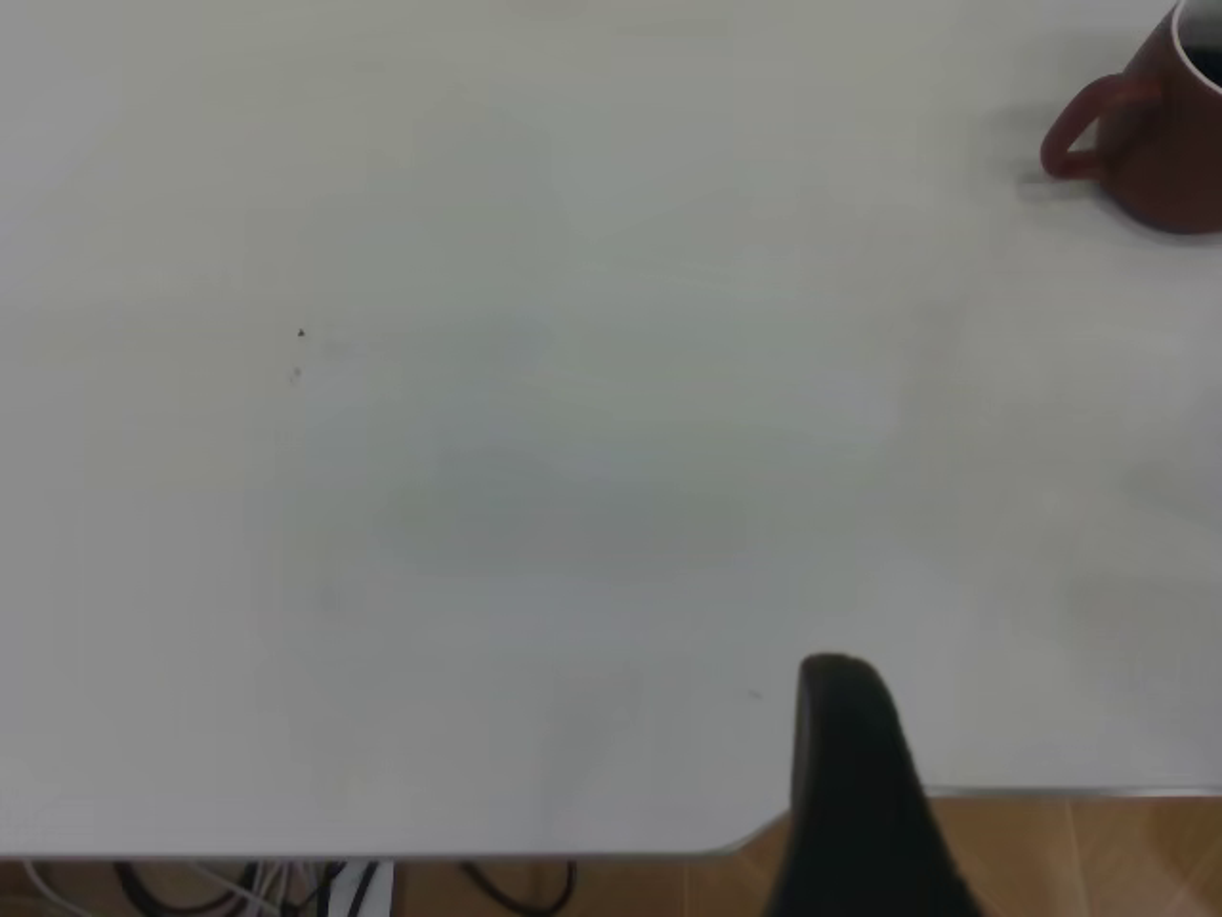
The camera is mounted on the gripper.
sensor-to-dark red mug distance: 53 centimetres
